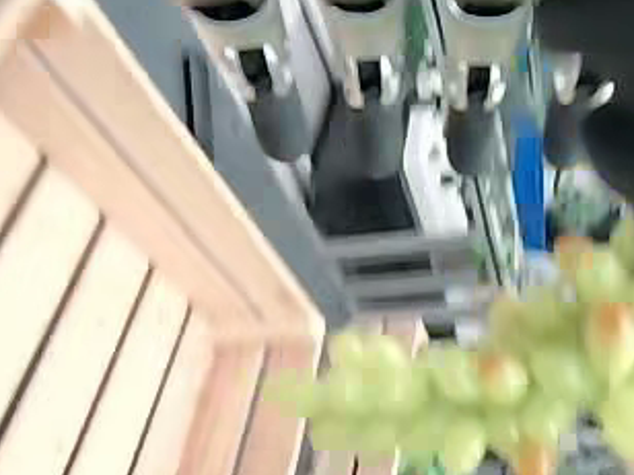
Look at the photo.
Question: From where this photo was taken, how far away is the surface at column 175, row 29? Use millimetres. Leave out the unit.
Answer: 697

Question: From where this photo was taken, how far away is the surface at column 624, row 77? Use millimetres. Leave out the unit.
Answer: 60

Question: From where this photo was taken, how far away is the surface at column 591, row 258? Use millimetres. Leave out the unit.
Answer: 224

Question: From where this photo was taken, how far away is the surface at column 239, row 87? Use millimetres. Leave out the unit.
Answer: 161

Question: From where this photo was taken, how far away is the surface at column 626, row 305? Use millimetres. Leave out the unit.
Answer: 204

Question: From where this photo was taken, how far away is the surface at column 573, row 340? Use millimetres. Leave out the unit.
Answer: 207

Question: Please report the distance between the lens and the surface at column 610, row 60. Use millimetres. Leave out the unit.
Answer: 60

